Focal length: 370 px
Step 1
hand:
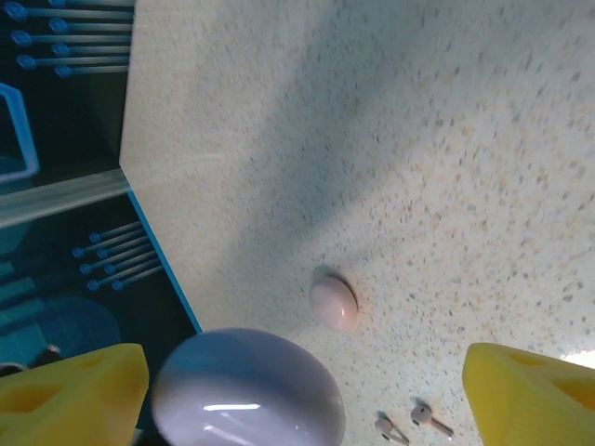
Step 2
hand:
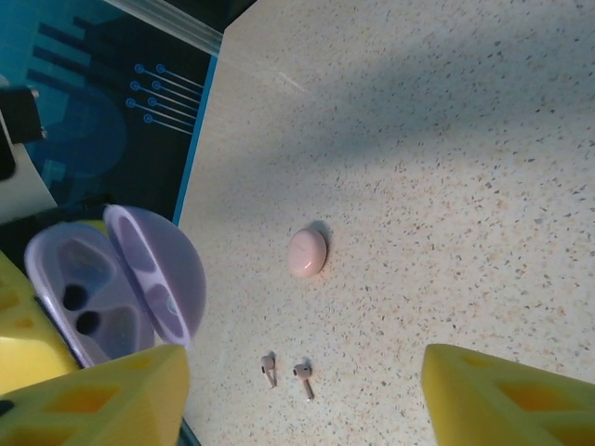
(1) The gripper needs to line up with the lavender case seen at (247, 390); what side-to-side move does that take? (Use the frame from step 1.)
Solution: 0.5 in left
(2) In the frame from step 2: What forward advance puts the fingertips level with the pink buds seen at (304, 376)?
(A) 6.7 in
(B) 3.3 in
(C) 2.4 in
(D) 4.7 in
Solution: A
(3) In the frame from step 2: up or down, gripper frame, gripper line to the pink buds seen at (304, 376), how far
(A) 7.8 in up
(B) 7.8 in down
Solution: B
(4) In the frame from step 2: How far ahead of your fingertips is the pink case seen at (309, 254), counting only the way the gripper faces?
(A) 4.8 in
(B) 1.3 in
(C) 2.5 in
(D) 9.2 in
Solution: D
